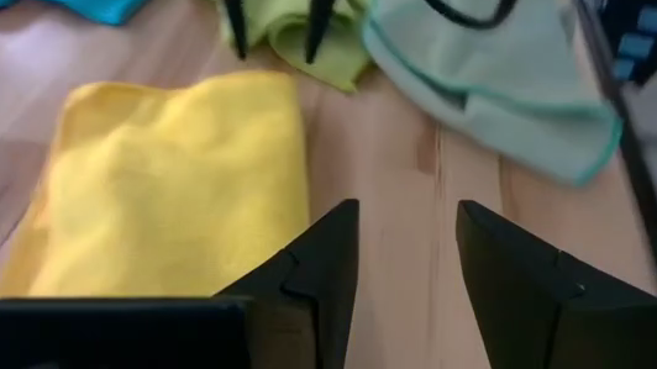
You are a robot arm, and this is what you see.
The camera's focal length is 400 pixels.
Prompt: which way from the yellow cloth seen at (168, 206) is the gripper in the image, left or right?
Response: Right

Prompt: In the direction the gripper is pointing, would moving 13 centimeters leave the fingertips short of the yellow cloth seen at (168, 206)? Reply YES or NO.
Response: NO

